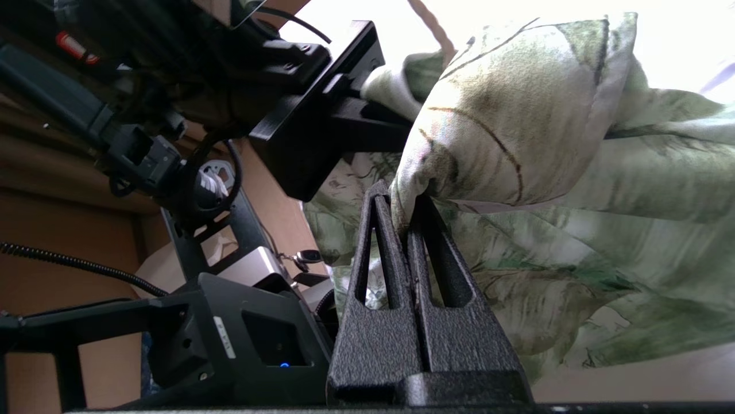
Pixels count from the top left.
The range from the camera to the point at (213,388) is 29 cm.
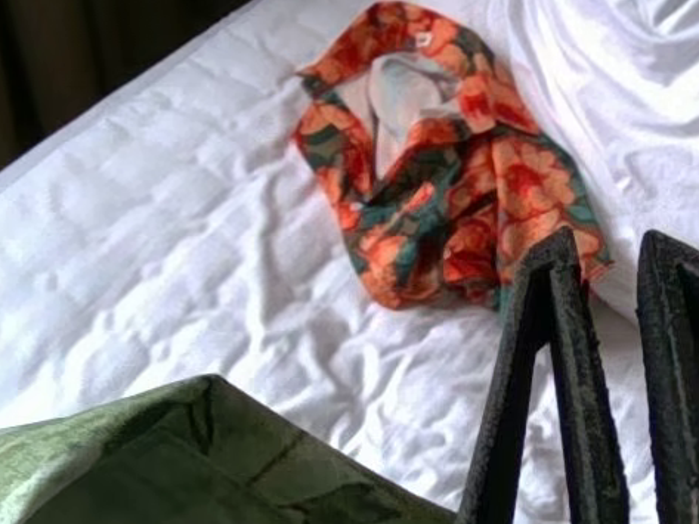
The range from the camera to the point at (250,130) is 108 cm.
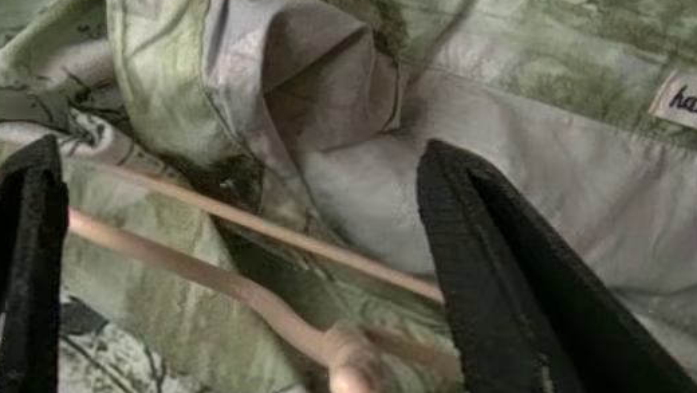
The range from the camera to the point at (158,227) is 24 cm.
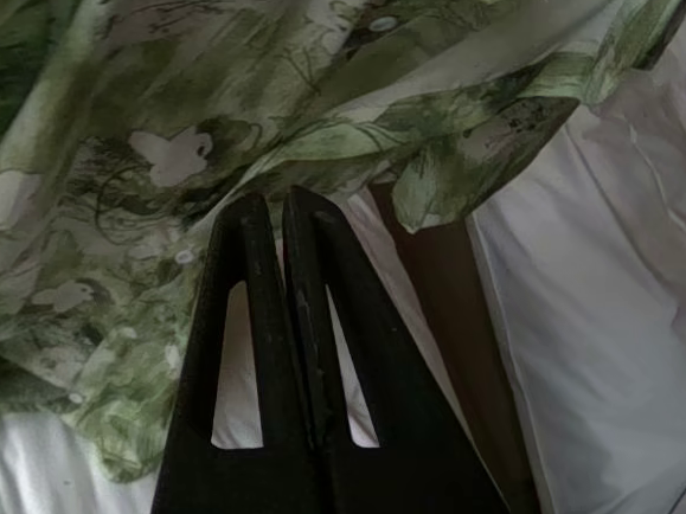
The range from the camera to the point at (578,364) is 141 cm.
